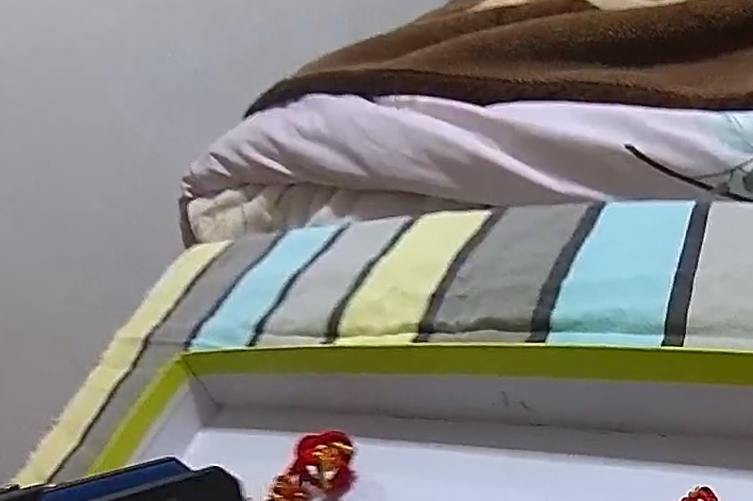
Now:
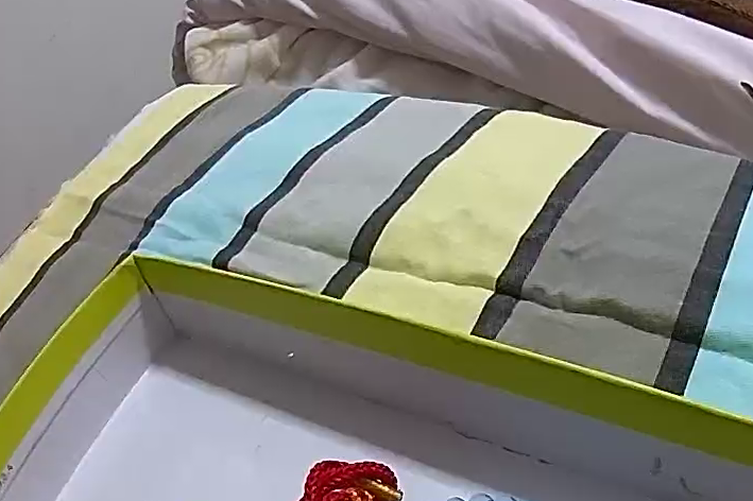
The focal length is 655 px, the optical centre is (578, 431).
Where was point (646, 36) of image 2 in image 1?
[547, 130]
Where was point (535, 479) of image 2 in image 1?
[440, 431]
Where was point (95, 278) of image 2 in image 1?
[151, 383]
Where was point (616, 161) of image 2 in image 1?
[499, 229]
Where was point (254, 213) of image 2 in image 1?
[260, 322]
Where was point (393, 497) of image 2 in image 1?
[350, 451]
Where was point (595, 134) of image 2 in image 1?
[485, 215]
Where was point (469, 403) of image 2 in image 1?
[392, 389]
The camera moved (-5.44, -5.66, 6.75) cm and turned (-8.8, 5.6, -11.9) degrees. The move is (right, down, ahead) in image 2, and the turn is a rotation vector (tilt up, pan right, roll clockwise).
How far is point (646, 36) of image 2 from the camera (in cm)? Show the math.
Match in image 1: (547, 130)
Lens distortion: too large to triangulate
Depth ≈ 35.1 cm
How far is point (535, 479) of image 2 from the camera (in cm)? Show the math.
Match in image 1: (440, 431)
Lens distortion: small
Without the rotation = (440, 431) rotated by (8.8, -5.6, 11.9) degrees = (383, 292)
Disparity in y = 292 - 479 = -187 px
Pixels from centre = 292 - 431 = -139 px
Depth = (focal length * move down - pixels from centre * move ahead) / disparity = (655 * (-5.66) - (-139) * 6.75) / (-187) = (-3707.3 - (-938.25)) / (-187) = -2769.05 / (-187) = 14.8 cm
